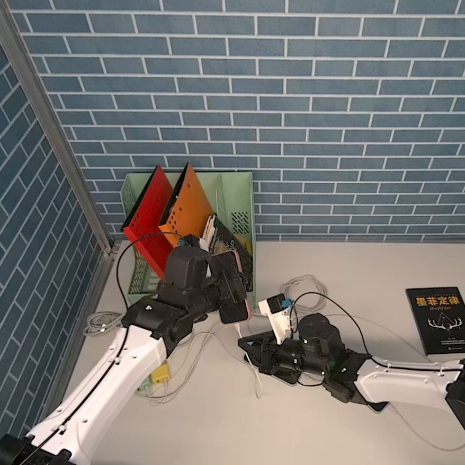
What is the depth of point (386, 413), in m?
0.89
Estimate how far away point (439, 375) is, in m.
0.54
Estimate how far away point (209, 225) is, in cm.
96.1
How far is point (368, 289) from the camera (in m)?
1.10
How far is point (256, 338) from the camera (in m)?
0.78
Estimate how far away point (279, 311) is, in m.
0.74
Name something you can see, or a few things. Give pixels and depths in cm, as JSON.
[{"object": "black book with deer", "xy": [445, 306], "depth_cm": 106.2}]
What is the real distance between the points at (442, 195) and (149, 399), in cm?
96.3
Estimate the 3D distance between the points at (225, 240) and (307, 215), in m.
0.32
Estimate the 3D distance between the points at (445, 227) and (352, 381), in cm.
79.2
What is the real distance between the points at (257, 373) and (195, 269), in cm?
43.6
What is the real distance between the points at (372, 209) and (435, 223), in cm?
21.2
